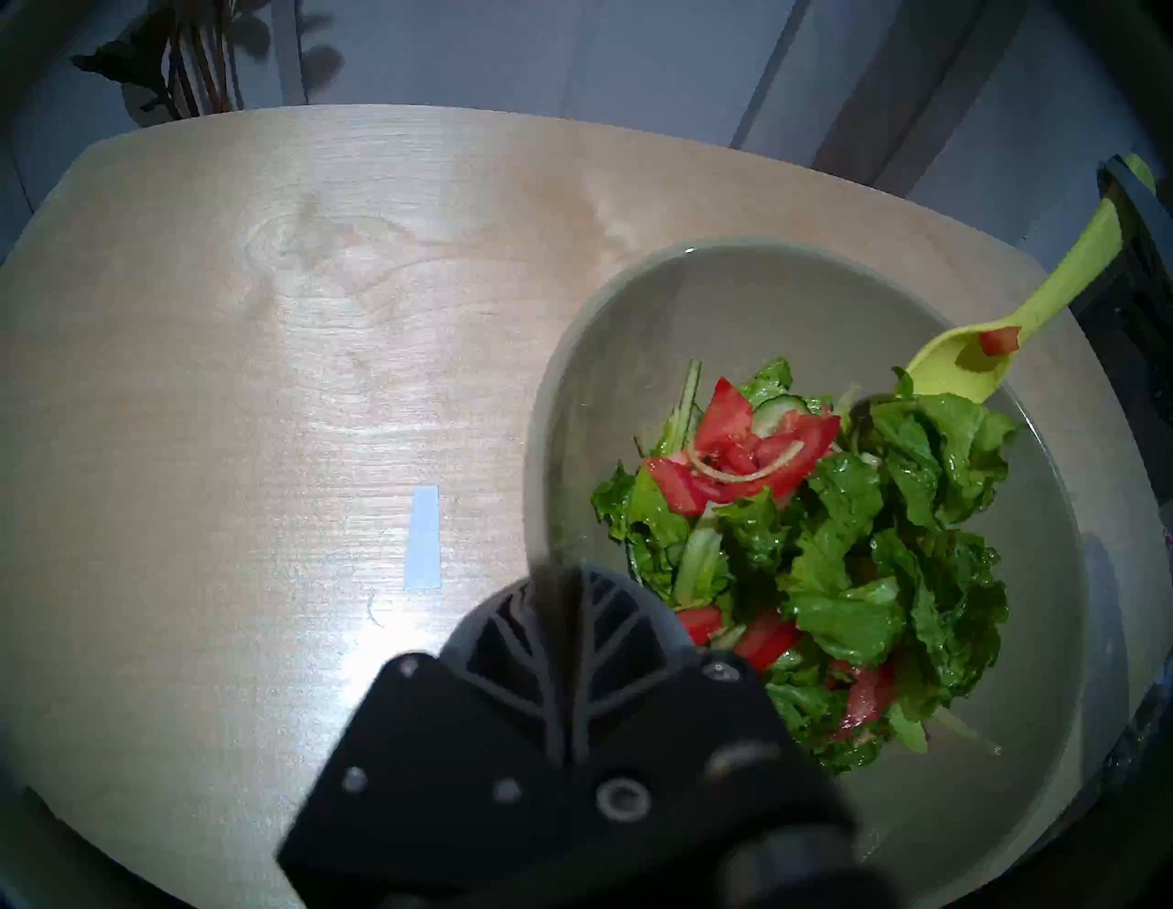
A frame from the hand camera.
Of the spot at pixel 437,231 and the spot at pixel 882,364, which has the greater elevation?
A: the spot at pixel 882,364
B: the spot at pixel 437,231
A
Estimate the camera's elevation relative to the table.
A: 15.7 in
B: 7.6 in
B
